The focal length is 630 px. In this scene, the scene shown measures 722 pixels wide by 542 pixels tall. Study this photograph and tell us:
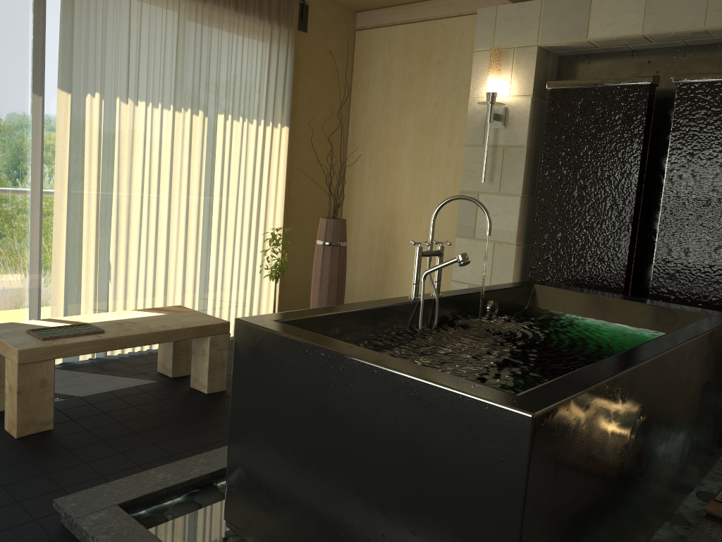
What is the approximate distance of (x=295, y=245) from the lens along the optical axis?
509 centimetres

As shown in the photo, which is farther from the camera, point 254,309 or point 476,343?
point 254,309

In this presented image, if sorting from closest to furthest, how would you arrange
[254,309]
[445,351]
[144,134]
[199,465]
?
[445,351] < [199,465] < [144,134] < [254,309]

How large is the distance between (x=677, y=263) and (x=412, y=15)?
275 centimetres

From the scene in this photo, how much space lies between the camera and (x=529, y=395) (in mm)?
1487

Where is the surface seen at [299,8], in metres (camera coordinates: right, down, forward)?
(-0.47, -1.94, 4.79)

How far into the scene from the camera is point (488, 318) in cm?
298

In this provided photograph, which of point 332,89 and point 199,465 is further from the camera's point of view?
point 332,89

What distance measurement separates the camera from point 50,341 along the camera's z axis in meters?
2.85

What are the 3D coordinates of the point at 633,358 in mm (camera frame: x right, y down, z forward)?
(841, 300, 1930)

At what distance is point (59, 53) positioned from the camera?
351cm

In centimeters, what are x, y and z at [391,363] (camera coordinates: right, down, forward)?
(8, 27, 167)

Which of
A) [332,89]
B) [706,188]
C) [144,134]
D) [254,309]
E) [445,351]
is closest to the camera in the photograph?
[445,351]

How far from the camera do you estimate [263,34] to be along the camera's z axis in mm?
4519

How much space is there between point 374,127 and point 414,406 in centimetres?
388

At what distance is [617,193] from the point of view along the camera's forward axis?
141 inches

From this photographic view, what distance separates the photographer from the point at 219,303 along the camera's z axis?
4578 millimetres

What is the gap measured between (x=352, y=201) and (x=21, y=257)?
260cm

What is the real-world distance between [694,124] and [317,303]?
2.53 metres

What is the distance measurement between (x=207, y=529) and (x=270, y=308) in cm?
286

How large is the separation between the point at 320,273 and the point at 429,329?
1.81 metres

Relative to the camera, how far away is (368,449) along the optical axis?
168 centimetres

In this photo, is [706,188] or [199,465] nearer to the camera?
[199,465]
